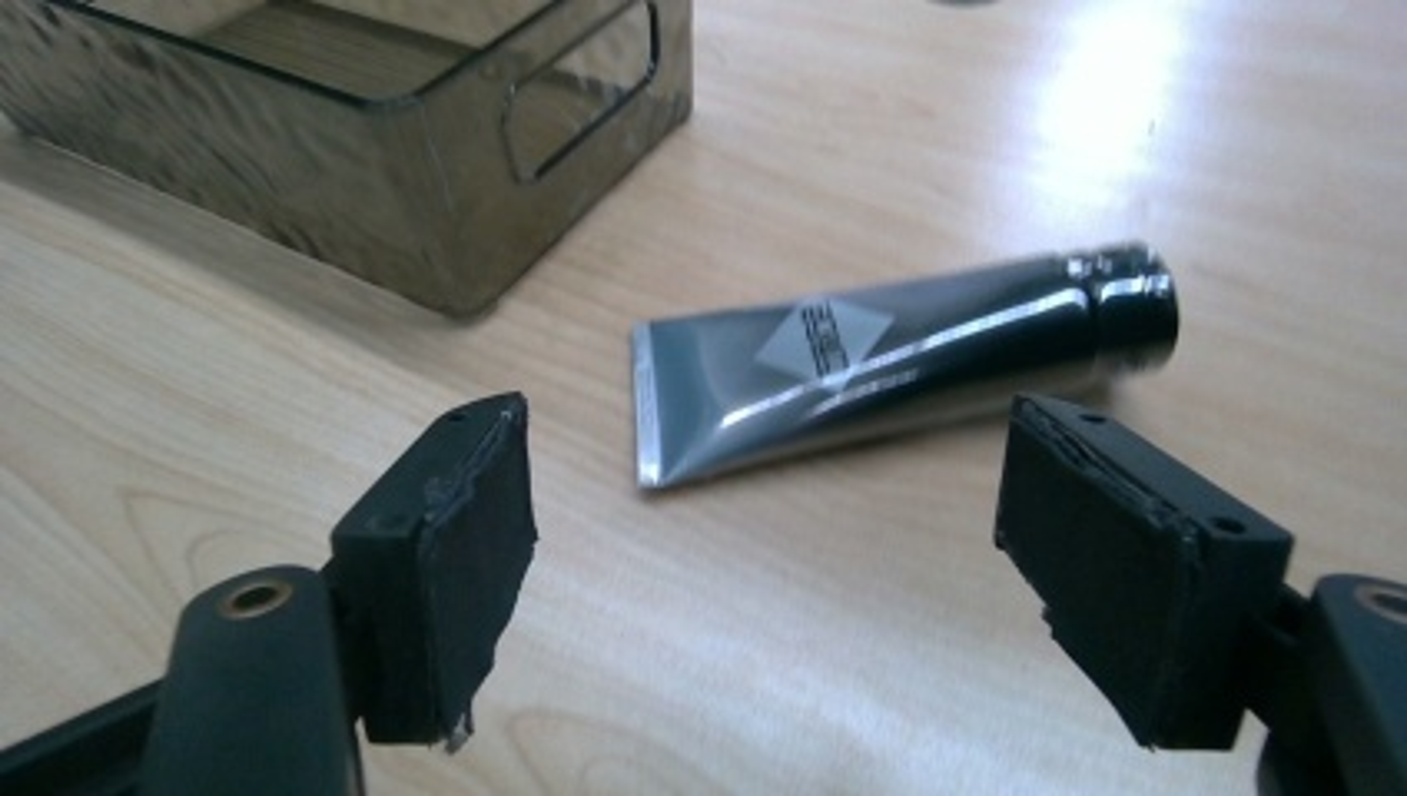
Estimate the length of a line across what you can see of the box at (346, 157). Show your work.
Actual size ≈ 22.2 cm
Edge pixels: (87, 157), (642, 157)
Size in pixels = 642 − 87 = 555 px
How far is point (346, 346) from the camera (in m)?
0.228
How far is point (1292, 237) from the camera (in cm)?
25.4
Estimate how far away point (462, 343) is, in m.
0.228
